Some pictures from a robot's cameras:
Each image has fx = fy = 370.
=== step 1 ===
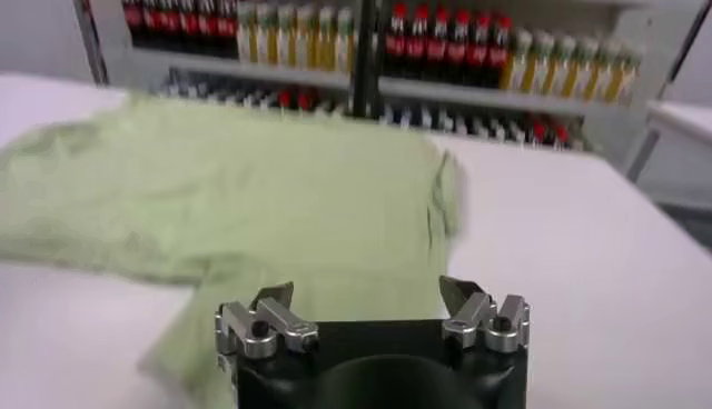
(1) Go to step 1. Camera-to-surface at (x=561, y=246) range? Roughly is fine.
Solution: roughly 36 cm
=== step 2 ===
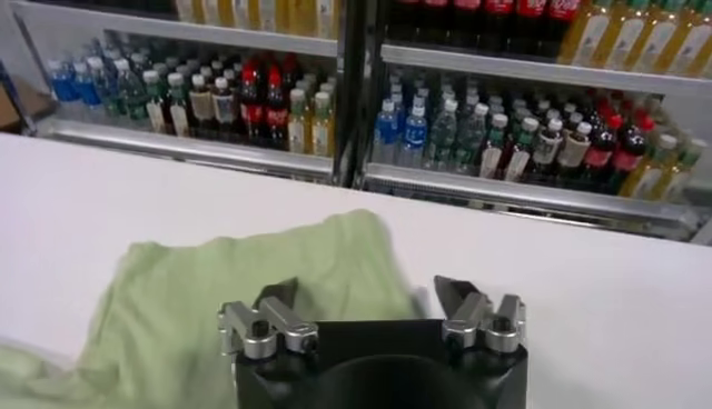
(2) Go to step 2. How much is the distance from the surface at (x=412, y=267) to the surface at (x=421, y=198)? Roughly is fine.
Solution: roughly 86 cm
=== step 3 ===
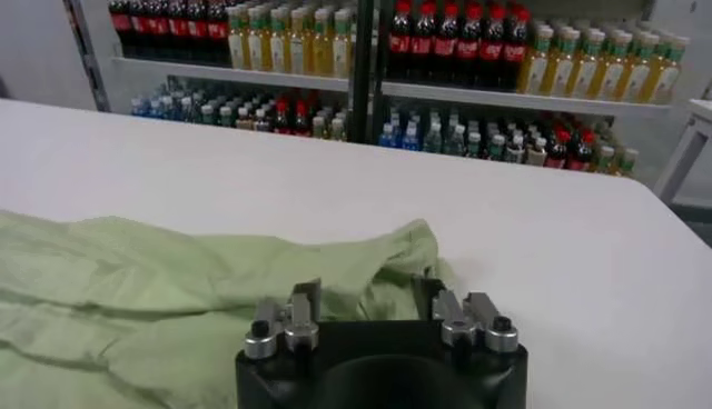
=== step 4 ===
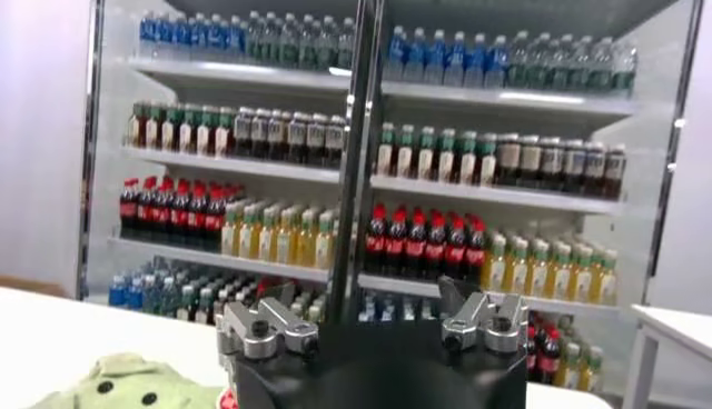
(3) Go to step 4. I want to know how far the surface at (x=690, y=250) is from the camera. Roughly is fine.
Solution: roughly 188 cm
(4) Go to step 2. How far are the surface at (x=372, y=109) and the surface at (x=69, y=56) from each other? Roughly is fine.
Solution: roughly 93 cm
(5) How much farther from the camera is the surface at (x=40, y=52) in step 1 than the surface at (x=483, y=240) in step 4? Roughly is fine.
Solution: 82 cm
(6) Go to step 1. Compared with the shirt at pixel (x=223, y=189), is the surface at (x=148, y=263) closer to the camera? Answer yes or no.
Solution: yes
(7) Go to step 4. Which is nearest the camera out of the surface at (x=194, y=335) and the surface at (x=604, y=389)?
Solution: the surface at (x=194, y=335)
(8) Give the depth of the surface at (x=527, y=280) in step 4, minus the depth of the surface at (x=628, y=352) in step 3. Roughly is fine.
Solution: 99 cm
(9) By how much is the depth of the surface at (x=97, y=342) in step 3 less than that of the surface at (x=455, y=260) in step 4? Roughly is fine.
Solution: 102 cm
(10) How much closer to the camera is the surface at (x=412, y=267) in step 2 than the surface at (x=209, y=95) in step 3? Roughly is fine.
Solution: 124 cm
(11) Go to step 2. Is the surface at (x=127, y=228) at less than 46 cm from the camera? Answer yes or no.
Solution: yes
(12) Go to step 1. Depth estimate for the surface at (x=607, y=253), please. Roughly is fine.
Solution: roughly 36 cm
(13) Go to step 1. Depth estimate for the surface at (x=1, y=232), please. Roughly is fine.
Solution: roughly 31 cm
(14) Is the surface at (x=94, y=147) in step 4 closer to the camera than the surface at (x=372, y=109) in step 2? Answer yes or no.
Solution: no
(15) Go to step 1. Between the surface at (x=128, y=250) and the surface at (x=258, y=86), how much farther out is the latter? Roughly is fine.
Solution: roughly 110 cm
